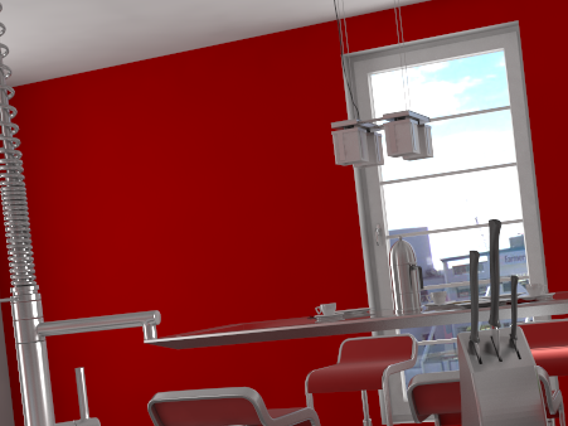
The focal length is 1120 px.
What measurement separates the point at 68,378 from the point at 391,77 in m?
2.76

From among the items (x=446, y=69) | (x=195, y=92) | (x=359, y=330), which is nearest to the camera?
(x=359, y=330)

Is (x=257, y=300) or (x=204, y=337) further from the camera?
(x=257, y=300)

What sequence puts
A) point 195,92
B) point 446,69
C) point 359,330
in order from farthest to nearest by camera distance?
point 195,92 → point 446,69 → point 359,330

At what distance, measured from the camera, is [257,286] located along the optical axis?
656cm

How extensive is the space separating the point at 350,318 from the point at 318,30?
8.95ft

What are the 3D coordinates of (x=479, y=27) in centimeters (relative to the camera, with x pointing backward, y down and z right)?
(-609, -99, 105)

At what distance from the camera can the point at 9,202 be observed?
5.04ft

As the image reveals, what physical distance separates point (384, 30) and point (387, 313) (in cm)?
251

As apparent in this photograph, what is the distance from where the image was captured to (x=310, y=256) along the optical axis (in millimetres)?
6434

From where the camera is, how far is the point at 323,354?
640cm

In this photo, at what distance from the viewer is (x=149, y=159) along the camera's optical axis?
6.84 metres

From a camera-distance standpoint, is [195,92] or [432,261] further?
[195,92]

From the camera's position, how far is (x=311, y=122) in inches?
254

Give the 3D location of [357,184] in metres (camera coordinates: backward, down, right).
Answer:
(-6.37, -0.16, 0.41)

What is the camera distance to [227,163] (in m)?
6.64

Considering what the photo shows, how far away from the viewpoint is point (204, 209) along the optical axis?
22.0ft

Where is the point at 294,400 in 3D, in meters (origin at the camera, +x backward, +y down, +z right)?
(-6.46, 1.09, 0.06)

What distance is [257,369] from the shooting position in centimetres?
655

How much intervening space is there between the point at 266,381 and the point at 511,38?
2380 millimetres

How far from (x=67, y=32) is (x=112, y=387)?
2250 millimetres

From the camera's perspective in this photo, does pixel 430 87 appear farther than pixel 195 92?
No

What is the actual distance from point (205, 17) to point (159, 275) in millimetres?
1667
